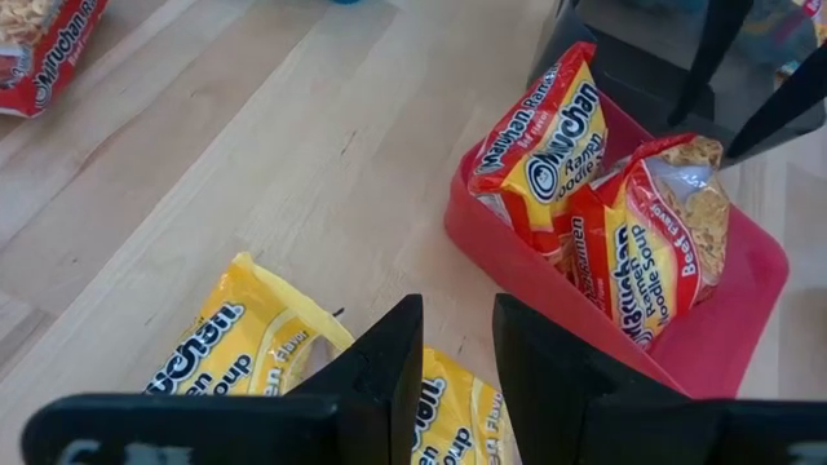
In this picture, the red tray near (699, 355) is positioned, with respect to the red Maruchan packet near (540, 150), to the right.
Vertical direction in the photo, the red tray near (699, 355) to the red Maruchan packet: up.
